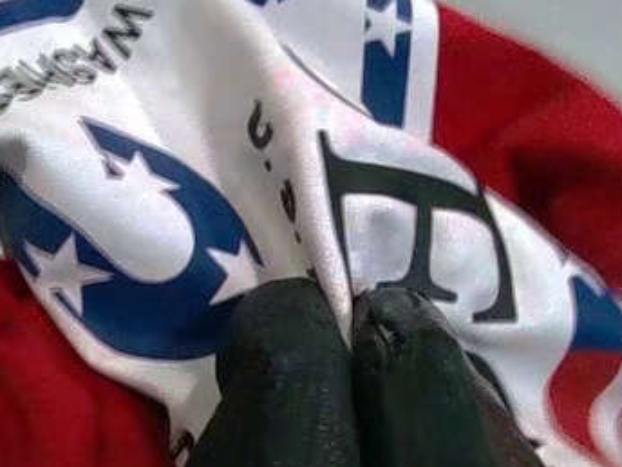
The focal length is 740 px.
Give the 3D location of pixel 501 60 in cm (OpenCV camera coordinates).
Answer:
(4.4, -4.0, 17.2)

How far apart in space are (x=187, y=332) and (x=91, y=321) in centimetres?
1.6

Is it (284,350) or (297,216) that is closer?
(284,350)

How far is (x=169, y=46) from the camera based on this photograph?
0.433 feet

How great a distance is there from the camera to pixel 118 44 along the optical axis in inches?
5.26

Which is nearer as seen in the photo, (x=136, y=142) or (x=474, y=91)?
(x=136, y=142)

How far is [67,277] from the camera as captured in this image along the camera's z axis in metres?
0.112

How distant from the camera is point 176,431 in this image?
105 mm

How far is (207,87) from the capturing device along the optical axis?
0.127m

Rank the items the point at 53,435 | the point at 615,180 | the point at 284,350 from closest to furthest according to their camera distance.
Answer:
the point at 284,350 → the point at 53,435 → the point at 615,180

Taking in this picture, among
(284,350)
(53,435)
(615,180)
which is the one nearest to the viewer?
(284,350)

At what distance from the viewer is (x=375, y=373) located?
0.249 feet

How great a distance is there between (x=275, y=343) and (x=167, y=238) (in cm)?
3.9

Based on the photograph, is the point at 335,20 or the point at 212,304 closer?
the point at 212,304

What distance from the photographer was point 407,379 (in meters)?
0.072

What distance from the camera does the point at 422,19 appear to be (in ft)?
0.564

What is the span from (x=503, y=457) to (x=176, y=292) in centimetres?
5.9

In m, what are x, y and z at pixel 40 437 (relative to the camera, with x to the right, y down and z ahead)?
(-0.038, 0.029, 0.101)

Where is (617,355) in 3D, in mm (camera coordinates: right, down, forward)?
(53, 21, 129)

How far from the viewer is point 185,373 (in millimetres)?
107

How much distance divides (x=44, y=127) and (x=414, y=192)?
6.0 centimetres

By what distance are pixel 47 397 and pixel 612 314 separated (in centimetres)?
9.4
